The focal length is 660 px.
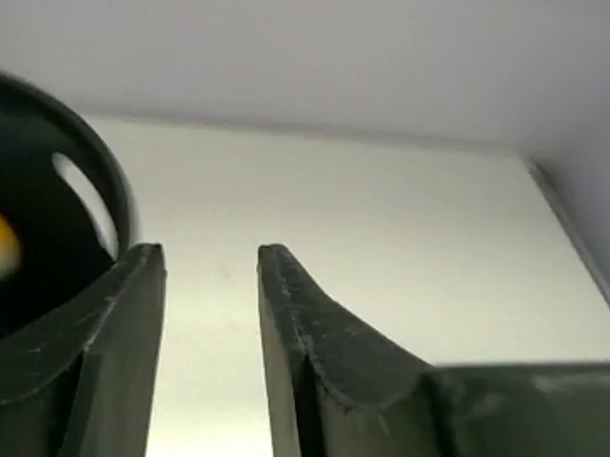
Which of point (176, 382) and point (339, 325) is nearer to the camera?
point (339, 325)

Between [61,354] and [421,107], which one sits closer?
[61,354]

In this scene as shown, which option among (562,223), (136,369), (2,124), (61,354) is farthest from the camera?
(562,223)

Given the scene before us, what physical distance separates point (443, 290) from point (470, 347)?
0.216ft

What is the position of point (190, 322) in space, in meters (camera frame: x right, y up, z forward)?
(-0.100, -0.081, 0.566)

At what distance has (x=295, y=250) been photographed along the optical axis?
0.664 m

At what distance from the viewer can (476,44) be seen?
2.386 feet

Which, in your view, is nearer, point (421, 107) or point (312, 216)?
point (312, 216)

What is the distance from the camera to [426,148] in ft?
2.808

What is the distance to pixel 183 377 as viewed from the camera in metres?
0.532

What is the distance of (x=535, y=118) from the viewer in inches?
33.81

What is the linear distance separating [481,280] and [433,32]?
274mm

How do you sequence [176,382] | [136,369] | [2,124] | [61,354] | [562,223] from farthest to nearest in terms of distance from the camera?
[562,223]
[176,382]
[2,124]
[136,369]
[61,354]

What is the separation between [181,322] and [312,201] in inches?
8.69

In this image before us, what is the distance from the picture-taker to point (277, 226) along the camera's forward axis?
67.4 cm

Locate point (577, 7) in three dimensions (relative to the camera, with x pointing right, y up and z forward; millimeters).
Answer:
(289, 237, 717)

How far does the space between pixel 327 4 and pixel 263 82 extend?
11.1cm

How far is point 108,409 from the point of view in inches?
3.35

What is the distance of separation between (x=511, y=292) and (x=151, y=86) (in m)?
0.451

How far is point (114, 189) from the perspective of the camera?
0.987ft

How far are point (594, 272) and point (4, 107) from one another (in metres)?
0.729

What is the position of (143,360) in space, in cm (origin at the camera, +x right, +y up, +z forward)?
(-2.9, -2.4, 11.7)

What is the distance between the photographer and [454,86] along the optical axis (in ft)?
2.535
